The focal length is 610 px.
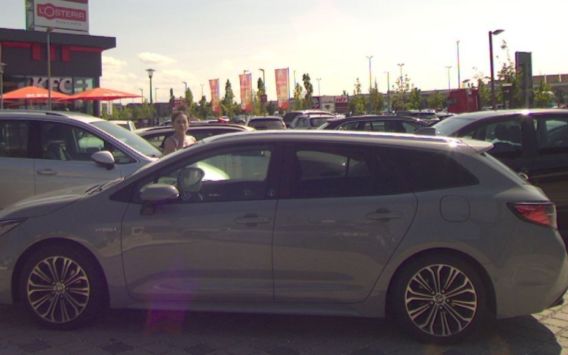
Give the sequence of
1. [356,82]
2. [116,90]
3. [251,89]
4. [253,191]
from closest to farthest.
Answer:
[253,191], [116,90], [356,82], [251,89]

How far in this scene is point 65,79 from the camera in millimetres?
37543

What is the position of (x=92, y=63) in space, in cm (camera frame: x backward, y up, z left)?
(-3902, 731, 1282)

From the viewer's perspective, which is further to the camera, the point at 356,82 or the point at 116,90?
the point at 356,82

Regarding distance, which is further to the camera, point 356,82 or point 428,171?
point 356,82

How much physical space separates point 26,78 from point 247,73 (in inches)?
1385

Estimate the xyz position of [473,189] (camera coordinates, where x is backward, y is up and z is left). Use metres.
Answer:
(-4.48, -0.07, -1.30)

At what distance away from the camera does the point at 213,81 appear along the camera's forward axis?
74.9m

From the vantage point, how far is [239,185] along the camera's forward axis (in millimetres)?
5837

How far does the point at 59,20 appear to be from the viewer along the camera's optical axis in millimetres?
70719

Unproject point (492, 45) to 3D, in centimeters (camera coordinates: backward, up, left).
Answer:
(-3756, 760, -1223)

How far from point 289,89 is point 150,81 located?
94.1 ft

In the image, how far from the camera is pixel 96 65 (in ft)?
129

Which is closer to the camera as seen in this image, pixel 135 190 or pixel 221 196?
pixel 135 190

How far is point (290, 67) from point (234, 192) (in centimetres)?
5739

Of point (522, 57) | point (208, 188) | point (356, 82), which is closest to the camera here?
point (208, 188)

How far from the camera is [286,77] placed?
62344mm

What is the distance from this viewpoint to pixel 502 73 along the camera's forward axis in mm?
44681

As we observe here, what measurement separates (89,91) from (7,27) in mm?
6078

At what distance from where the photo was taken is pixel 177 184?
426cm

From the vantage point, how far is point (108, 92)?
3450 cm

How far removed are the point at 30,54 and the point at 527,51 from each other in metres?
38.5

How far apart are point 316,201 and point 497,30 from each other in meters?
34.7
